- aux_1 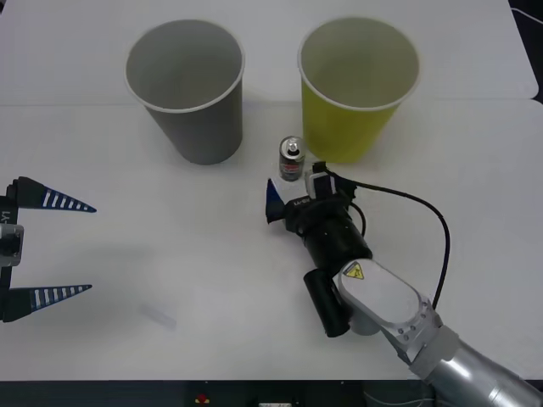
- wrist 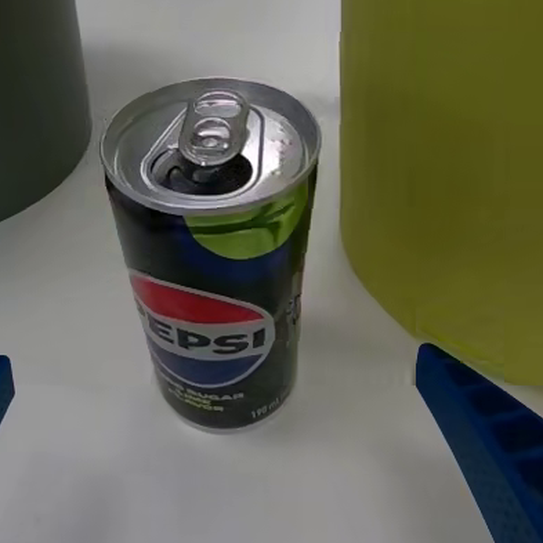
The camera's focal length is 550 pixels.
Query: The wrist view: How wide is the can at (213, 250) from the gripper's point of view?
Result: 45 millimeters
